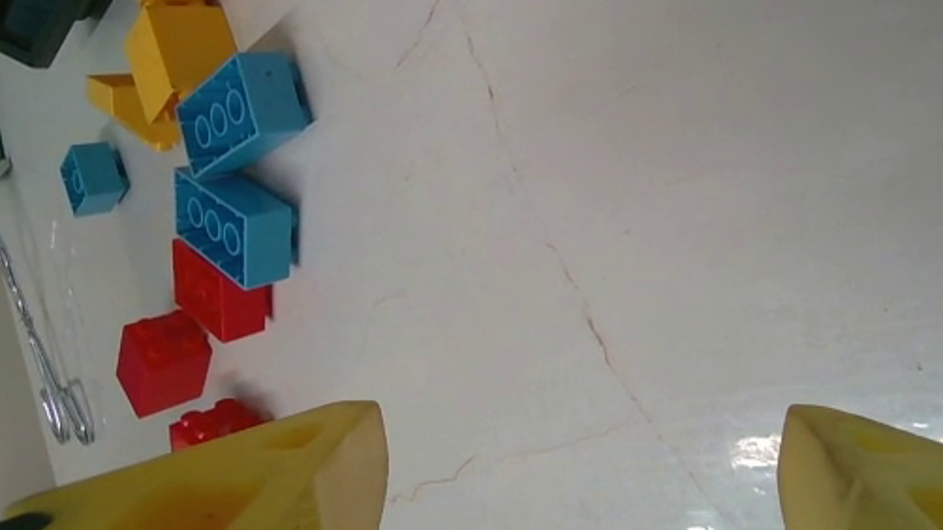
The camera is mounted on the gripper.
If the gripper wants to steer clear of the red lego near (166, 352), which way should it move laterally? right
Comparing the gripper with the small blue brick near (91, 170), is the gripper the one farther to the right? yes
In the image, to move the small blue brick near (91, 170) to the red lego near (166, 352), is the direction down or up? down
